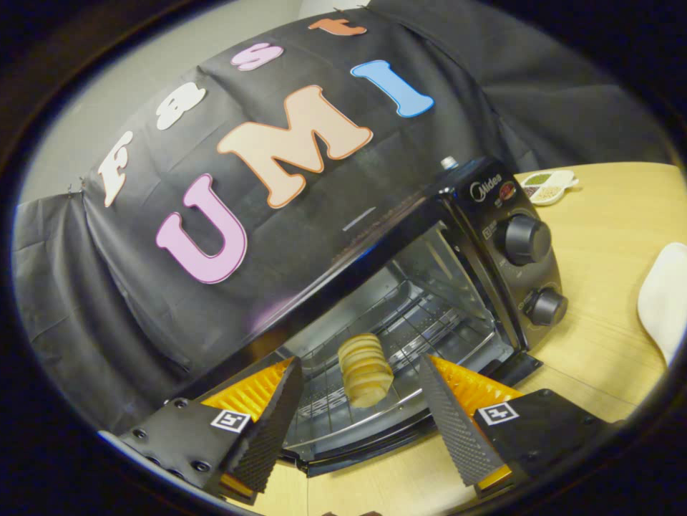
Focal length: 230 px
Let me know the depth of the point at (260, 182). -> 573 mm.
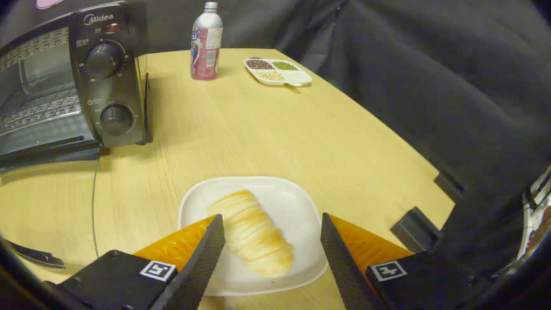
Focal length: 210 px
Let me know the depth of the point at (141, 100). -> 191 mm.
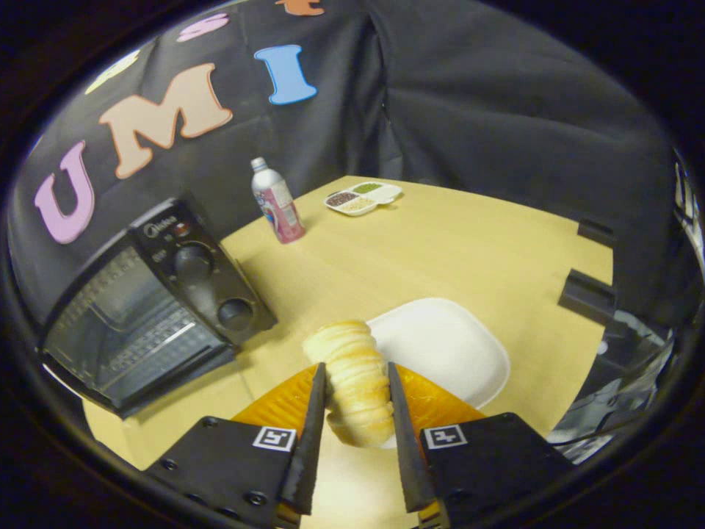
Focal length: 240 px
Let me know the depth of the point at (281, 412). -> 80 mm.
